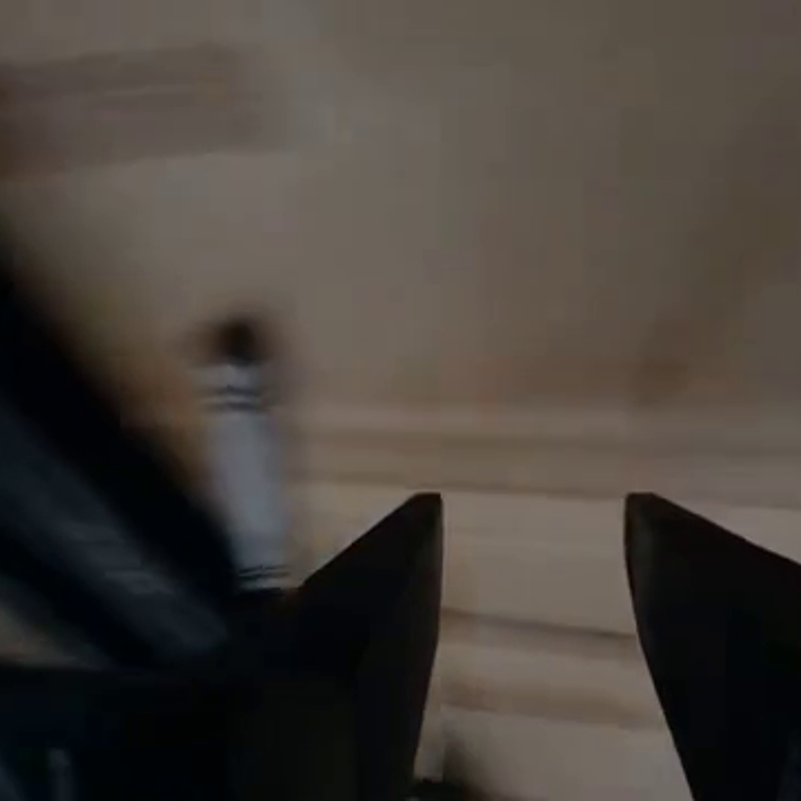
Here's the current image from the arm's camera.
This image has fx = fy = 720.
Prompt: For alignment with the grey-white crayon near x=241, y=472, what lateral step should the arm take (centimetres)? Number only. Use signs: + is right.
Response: -5.4

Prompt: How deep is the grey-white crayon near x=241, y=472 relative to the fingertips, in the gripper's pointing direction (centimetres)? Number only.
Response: 2.4

